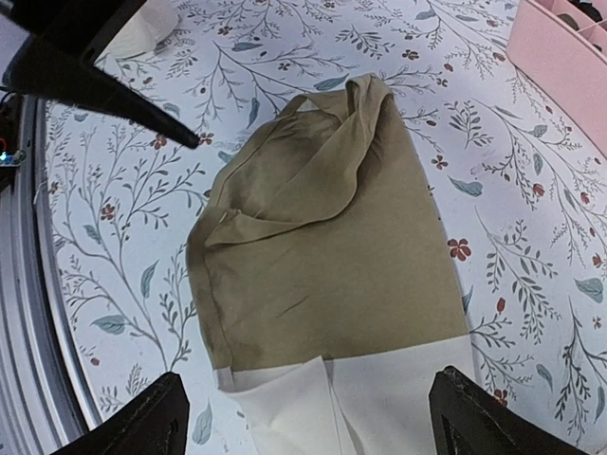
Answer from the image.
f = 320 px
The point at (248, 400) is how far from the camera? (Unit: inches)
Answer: 6.8 inches
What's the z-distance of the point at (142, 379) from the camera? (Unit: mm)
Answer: 183 millimeters
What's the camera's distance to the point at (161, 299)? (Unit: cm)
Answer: 20.4 centimeters
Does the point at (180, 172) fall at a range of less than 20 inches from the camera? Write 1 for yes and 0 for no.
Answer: 1
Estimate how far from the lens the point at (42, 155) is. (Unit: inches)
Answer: 11.0 inches
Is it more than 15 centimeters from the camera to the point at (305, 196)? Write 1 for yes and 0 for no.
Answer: 1
